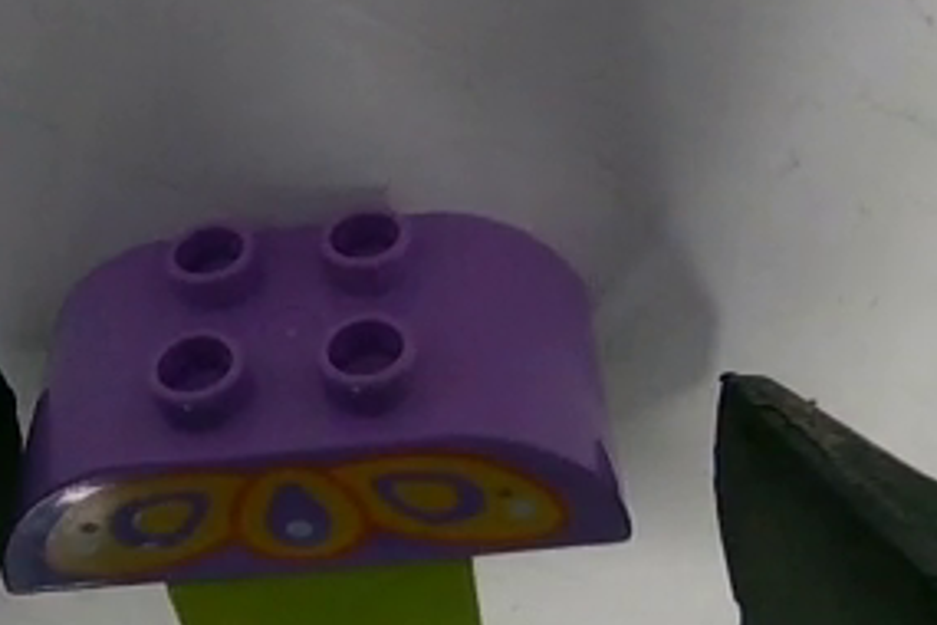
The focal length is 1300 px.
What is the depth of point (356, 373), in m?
0.123
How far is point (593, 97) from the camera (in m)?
0.130
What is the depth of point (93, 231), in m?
0.140
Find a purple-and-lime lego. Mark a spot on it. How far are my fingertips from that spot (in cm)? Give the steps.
Where the fingertips would meet: at (359, 401), depth ≈ 14.9 cm
Purple-and-lime lego: at (369, 389), depth ≈ 11.7 cm
Ahead = object depth - fingertip depth = 11.7 - 14.9 = -3.2 cm
Right of the fingertips ≈ 0.2 cm
Down from the fingertips ≈ -0.5 cm
Distance = sqrt(ahead^2 + right^2 + down^2) = sqrt((-3.2)^2 + 0.2^2 + (-0.5)^2) = 3.2 cm
